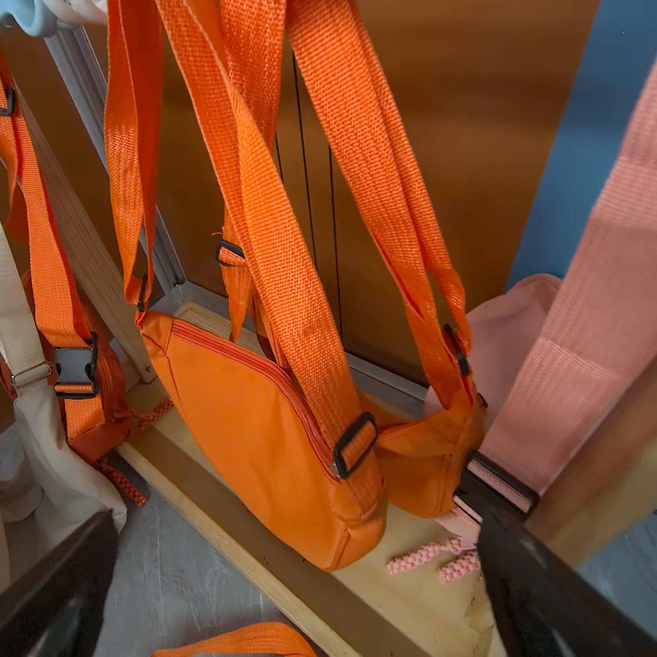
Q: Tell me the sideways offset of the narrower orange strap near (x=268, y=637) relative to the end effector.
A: 3.1 cm to the left
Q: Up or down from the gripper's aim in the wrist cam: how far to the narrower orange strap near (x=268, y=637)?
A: 32.1 cm down
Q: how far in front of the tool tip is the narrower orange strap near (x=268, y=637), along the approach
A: around 12.6 cm
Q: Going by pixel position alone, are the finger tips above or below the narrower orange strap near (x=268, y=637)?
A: above
